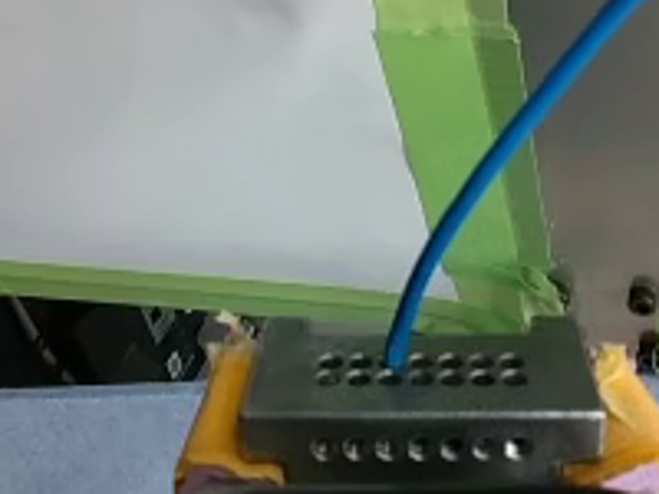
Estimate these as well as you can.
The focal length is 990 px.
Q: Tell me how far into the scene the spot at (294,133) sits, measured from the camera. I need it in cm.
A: 34.1 centimeters
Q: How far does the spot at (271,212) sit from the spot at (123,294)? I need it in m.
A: 0.122 meters
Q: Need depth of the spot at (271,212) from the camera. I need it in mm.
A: 380 millimeters
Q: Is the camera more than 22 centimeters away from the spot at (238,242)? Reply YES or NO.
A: YES
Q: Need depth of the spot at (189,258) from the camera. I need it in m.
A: 0.426 meters
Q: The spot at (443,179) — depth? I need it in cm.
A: 32.9 centimeters
